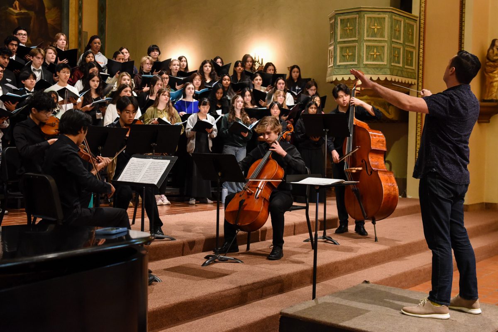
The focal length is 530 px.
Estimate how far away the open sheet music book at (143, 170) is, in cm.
362.3
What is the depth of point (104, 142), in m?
4.215
